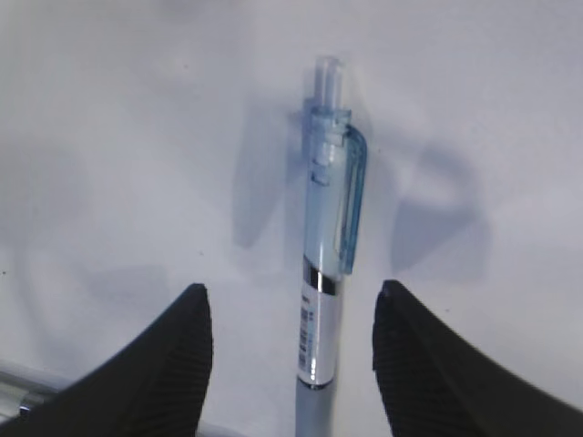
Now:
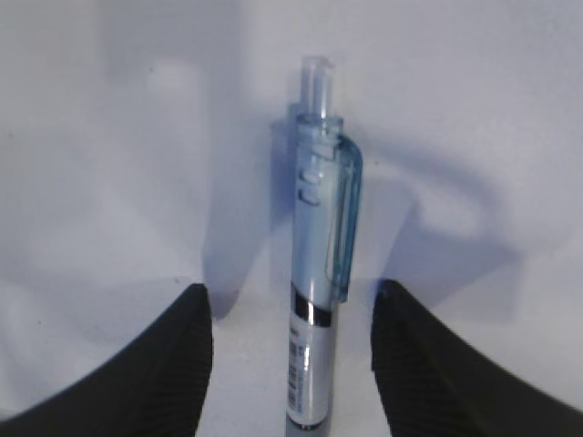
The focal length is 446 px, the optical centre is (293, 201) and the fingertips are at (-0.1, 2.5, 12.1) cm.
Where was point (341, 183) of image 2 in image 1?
[348, 167]
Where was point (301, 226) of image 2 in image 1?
[312, 203]
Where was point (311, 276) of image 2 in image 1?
[321, 248]
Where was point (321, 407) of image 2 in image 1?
[328, 369]
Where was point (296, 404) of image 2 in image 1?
[306, 365]
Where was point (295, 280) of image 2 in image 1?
[307, 252]
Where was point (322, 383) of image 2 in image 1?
[329, 347]
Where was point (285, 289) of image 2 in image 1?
[297, 262]
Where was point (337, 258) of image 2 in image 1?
[344, 234]
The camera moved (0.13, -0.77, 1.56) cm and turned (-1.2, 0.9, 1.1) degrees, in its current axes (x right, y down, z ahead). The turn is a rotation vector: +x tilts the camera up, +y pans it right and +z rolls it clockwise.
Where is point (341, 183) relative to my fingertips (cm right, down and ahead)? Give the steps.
Same point in image 1: (348, 167)
Lens distortion: small
Without the rotation = (348, 167) rotated by (1.2, -0.9, -1.1) degrees = (340, 157)
Parallax in y = 157 - 183 = -26 px
Pixels from centre = 157 - 201 = -44 px
Depth = (focal length × move down - pixels from centre × move ahead) / parallax = (446 × (-0.77) - (-44) × 1.56) / (-26) = (-343.42 - (-68.64)) / (-26) = -274.78 / (-26) = 10.6 cm
Right of the camera = (x - centre x) × depth / focal length = (341 - 293) × 10.6 / 446 = 1.1 cm
Down from the camera = (y - centre y) × depth / focal length = (183 - 201) × 10.6 / 446 = -0.4 cm
From the fingertips = (right, down, depth) - fingertips = (1.1, -0.4, 10.6) - (-0.1, 2.5, 12.1) = (1.2, -2.9, -1.5) cm
If I closed now, would that point be between the fingertips? no
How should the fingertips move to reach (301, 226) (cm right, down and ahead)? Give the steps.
Same point in image 1: (312, 203)
Lens distortion: small
Without the rotation = (312, 203) rotated by (1.2, -0.9, -1.1) degrees = (305, 193)
Parallax in y = 193 - 226 = -33 px
Pixels from centre = 193 - 201 = -8 px
Depth = (focal length × move down - pixels from centre × move ahead) / parallax = (446 × (-0.77) - (-8) × 1.56) / (-33) = (-343.42 - (-12.48)) / (-33) = -330.94 / (-33) = 10.0 cm
Right of the camera = (x - centre x) × depth / focal length = (301 - 293) × 10.0 / 446 = 0.2 cm
Down from the camera = (y - centre y) × depth / focal length = (226 - 201) × 10.0 / 446 = 0.6 cm
From the fingertips = (right, down, depth) - fingertips = (0.2, 0.6, 10.0) - (-0.1, 2.5, 12.1) = (0.3, -1.9, -2.1) cm
If I closed now, would that point be between the fingertips? no
